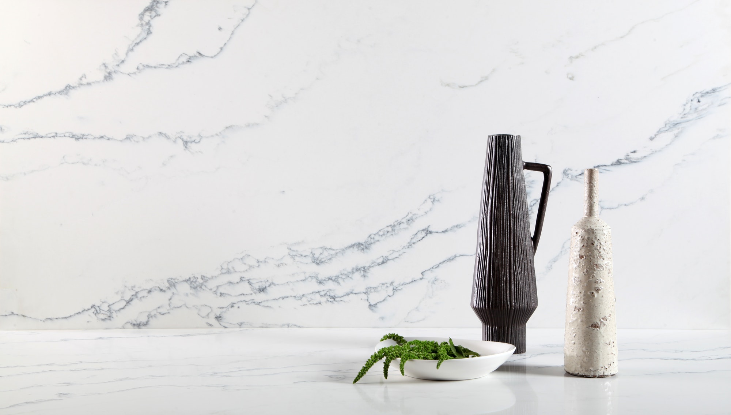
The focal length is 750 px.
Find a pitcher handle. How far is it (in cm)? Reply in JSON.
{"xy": [543, 197], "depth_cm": 129.0}
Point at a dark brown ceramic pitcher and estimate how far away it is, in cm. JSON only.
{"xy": [506, 243], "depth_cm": 125.0}
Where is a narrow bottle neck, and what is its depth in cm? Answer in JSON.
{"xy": [590, 192], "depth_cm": 112.5}
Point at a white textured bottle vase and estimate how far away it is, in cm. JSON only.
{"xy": [590, 292], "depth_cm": 109.6}
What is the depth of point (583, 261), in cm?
110.6
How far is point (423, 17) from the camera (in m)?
1.564
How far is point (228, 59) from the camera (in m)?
1.576
